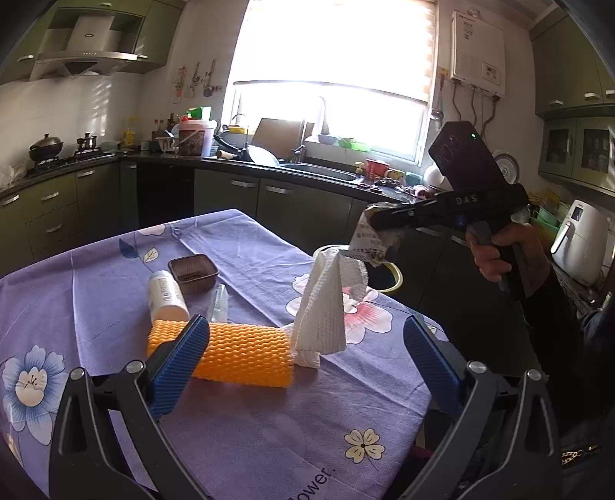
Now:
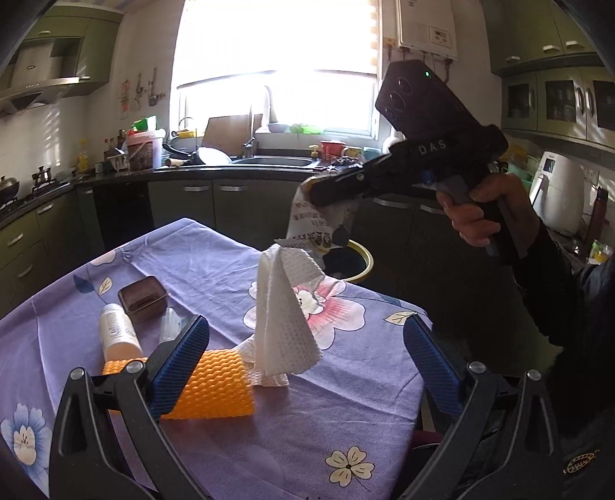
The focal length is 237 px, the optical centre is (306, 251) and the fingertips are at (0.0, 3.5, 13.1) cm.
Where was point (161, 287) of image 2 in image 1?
[212, 265]
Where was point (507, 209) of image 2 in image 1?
[522, 254]
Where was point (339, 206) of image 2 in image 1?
[391, 232]
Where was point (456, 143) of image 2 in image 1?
[485, 199]
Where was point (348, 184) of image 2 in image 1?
[400, 217]
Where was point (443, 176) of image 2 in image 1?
[473, 220]
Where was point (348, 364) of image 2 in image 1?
[374, 359]
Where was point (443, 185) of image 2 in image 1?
[472, 227]
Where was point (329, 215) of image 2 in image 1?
[383, 238]
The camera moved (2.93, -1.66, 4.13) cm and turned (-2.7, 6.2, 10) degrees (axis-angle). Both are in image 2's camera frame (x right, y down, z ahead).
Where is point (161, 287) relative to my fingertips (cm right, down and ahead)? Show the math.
Same point in image 1: (212, 265)
Lens distortion: too large to triangulate
Depth ≈ 28.9 cm
Right of the camera ≈ -20.6 cm
Down from the camera ≈ 5.0 cm
From the fingertips = (right, down, depth) − fingertips = (-20.6, 5.0, 28.9) − (0.0, 3.5, 13.1) = (-20.6, 1.5, 15.8) cm
Between the fingers? no
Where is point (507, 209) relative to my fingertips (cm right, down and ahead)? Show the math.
Same point in image 1: (522, 254)
Lens distortion: too large to triangulate
Depth ≈ 16.0 cm
Right of the camera ≈ 19.0 cm
Down from the camera ≈ -4.0 cm
From the fingertips = (right, down, depth) − fingertips = (19.0, -4.0, 16.0) − (0.0, 3.5, 13.1) = (19.0, -7.5, 2.9) cm
Between the fingers? no
